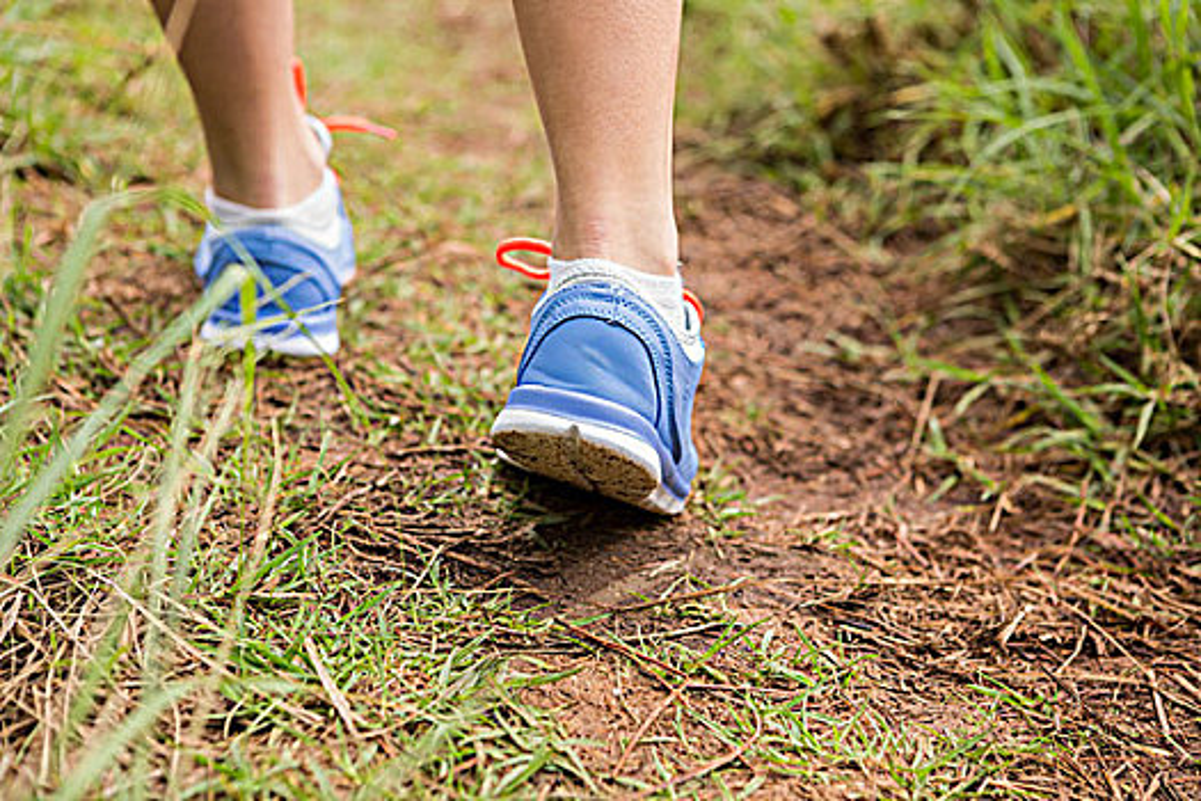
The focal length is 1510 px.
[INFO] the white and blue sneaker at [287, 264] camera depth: 80.6 cm
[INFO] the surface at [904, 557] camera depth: 75.1 cm
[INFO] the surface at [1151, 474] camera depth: 80.6 cm
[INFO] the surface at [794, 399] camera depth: 88.1 cm
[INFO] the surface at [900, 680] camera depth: 66.1 cm
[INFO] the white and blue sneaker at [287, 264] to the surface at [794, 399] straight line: 29.9 cm
